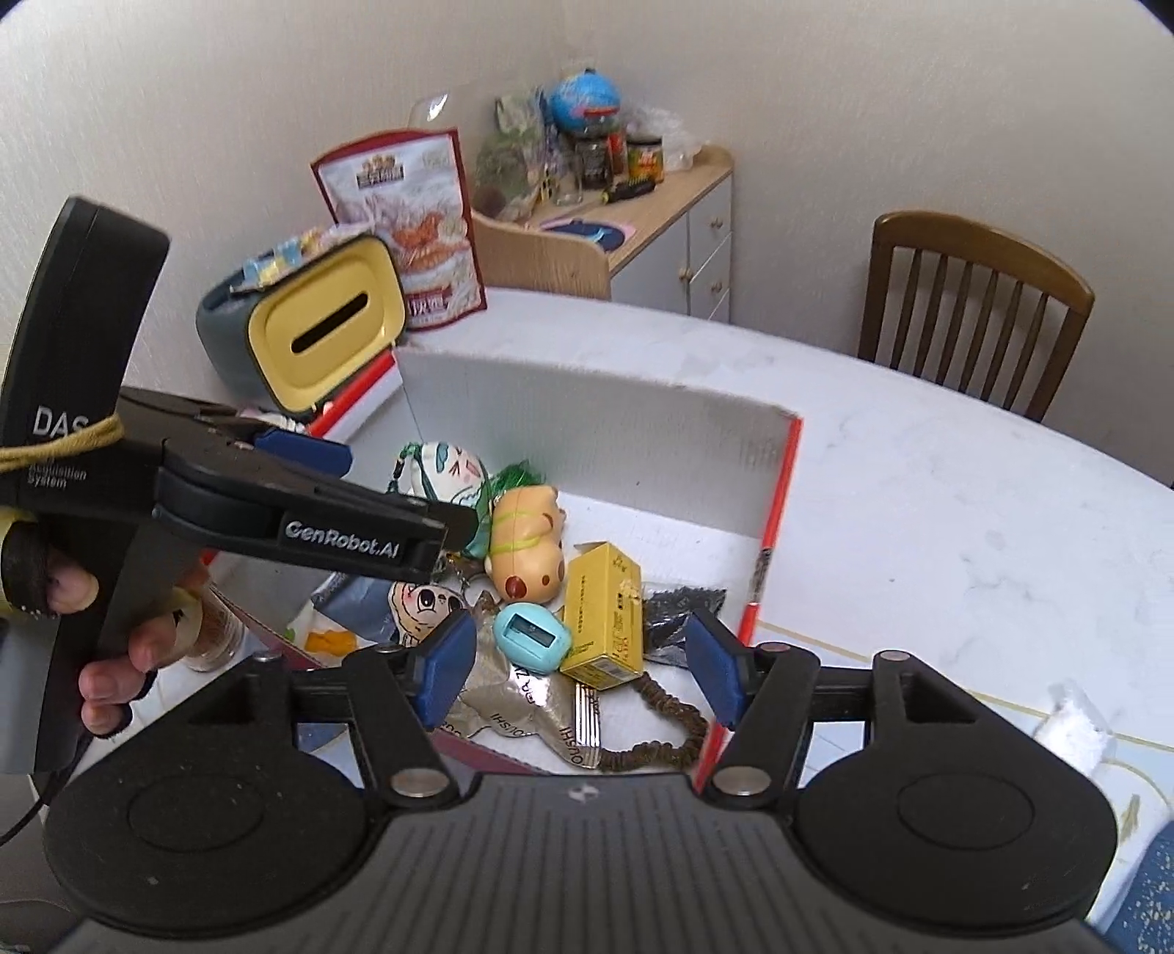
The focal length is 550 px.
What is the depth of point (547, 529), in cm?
32.6
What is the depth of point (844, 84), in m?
0.70
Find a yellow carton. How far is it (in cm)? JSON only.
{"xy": [605, 610], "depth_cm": 26.6}
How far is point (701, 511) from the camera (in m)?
0.35
